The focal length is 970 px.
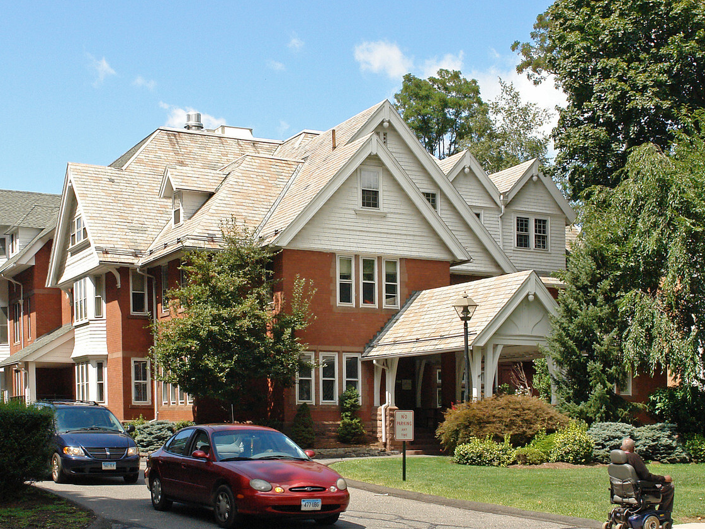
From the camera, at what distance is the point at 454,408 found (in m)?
27.0

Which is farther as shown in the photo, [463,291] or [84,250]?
[84,250]

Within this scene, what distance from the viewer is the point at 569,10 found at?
133ft

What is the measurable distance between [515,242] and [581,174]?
375 cm

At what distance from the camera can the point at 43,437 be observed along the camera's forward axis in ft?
52.9

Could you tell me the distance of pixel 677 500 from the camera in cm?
1733

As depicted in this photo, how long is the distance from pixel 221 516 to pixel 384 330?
1784cm

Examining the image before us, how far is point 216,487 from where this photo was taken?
47.6ft

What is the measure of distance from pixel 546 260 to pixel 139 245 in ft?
56.3

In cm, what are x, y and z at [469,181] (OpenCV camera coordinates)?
(470, -337, 3998)

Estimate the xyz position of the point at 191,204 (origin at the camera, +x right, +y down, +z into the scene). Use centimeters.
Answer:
(-569, -212, 3414)

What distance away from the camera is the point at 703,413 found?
27035mm

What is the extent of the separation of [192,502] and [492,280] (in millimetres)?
16026

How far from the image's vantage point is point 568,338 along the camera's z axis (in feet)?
88.8

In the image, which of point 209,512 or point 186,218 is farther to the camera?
point 186,218

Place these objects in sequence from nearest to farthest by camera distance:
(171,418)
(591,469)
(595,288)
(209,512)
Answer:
(209,512) → (591,469) → (595,288) → (171,418)

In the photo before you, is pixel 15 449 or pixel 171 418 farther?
pixel 171 418

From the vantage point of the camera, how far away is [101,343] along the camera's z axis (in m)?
35.1

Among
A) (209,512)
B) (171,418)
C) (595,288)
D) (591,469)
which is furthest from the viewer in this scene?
(171,418)

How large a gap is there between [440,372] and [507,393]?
18.9 ft

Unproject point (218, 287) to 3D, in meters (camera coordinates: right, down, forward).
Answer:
(-3.88, 0.67, 27.95)

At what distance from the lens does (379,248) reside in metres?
32.3

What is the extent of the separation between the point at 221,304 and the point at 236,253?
1.70 meters
